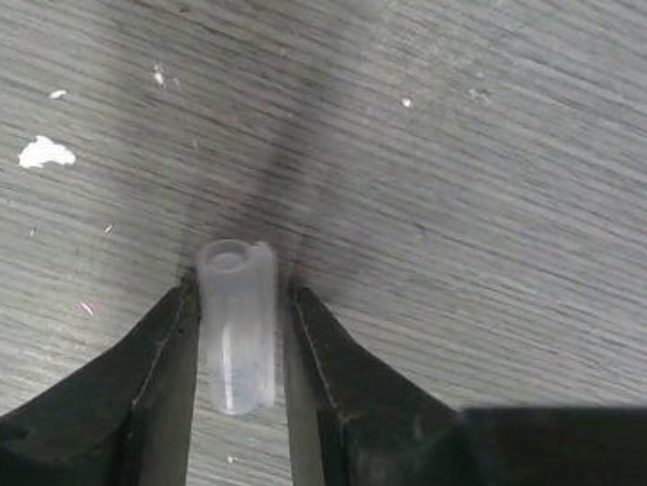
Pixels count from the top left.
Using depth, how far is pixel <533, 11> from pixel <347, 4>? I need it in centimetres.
Around 3.1 centimetres.

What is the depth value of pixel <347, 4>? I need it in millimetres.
Around 117 millimetres.

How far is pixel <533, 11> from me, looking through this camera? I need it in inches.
Around 4.7 inches.

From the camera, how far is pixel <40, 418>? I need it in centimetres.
Around 7.4 centimetres.

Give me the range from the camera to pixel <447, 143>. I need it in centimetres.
Around 13.3 centimetres.

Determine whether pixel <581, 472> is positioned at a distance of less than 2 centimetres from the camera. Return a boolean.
False

